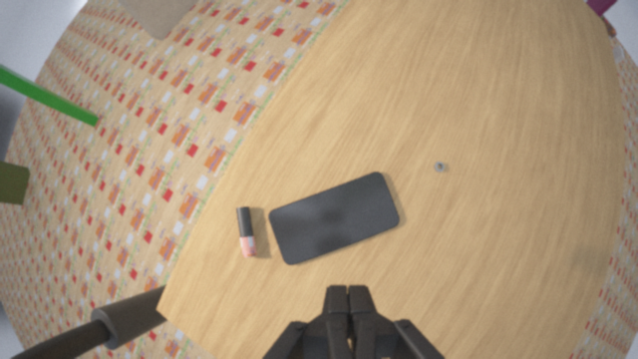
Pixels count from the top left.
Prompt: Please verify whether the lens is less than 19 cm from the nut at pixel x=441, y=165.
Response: no

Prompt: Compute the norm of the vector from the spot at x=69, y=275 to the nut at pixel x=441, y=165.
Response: 257.6 cm

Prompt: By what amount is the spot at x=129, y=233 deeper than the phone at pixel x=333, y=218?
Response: 92.3 cm

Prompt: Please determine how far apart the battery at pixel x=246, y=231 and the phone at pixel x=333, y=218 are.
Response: 11.1 cm

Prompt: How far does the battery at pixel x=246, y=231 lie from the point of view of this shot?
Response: 30.1 cm

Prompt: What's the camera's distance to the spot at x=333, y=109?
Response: 33.7 cm

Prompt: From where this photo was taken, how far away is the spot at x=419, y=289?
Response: 29.4 cm

